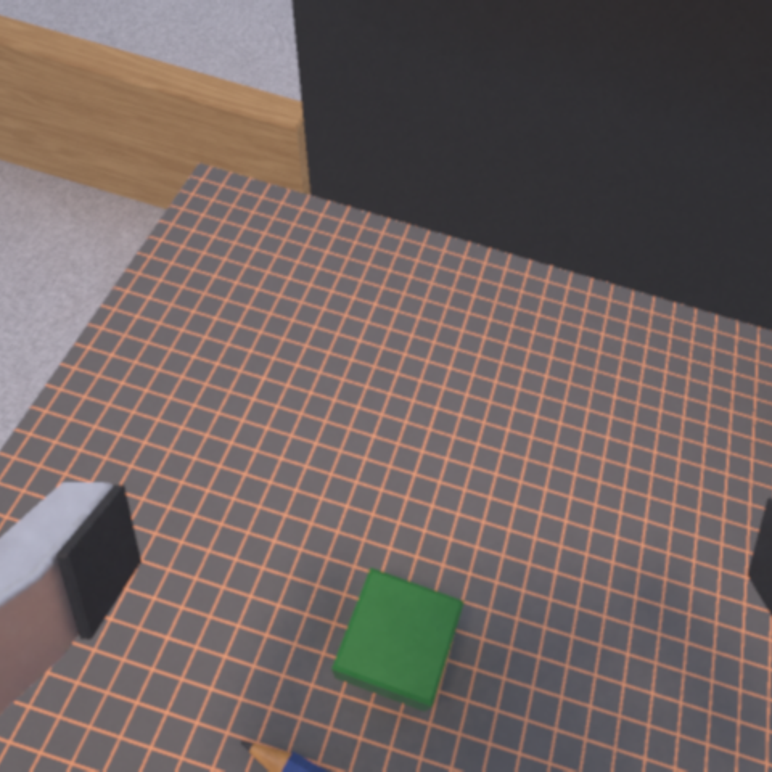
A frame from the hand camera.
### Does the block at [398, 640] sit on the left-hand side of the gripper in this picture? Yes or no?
yes

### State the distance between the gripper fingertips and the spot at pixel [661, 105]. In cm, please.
The spot at pixel [661, 105] is 40.8 cm away.

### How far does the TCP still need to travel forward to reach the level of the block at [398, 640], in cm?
About 7.5 cm along the axis.

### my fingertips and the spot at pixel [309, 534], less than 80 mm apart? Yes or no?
no

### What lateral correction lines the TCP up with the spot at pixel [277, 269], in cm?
8.8 cm to the left, approximately.

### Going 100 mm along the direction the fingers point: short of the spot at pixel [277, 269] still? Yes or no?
yes

